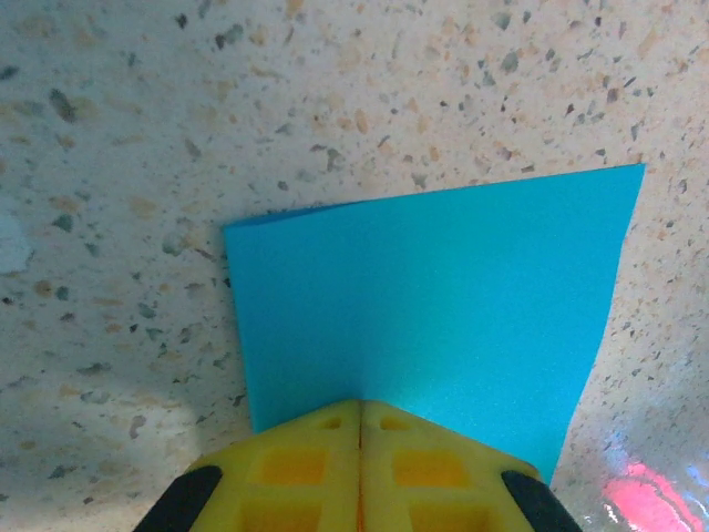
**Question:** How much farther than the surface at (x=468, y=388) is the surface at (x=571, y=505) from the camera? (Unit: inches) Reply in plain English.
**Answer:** About 2.5in further away.

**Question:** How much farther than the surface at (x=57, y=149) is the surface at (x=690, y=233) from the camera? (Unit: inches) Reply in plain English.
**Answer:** About 2.7in further away.

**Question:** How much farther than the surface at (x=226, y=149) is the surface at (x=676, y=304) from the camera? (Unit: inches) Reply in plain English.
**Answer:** About 2.9in further away.

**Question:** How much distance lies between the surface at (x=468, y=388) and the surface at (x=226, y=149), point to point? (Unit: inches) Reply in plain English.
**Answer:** They're about 3.0in apart.

